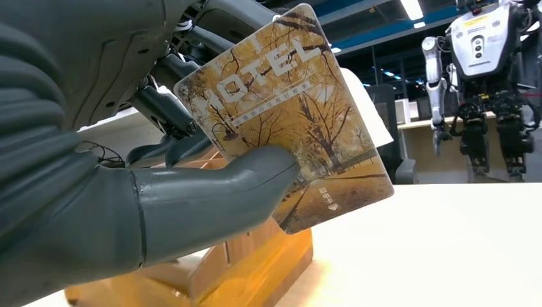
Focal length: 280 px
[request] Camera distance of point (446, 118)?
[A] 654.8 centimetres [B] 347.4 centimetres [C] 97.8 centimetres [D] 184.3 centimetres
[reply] [D] 184.3 centimetres
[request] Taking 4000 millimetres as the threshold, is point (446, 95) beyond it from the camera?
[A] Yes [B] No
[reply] [B] No
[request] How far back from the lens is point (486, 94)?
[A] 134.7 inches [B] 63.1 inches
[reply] [B] 63.1 inches
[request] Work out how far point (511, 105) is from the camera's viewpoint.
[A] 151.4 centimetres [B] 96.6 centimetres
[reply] [A] 151.4 centimetres
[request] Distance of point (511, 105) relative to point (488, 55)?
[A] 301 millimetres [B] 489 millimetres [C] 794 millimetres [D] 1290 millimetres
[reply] [A] 301 millimetres
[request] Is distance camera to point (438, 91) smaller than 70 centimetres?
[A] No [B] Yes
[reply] [A] No
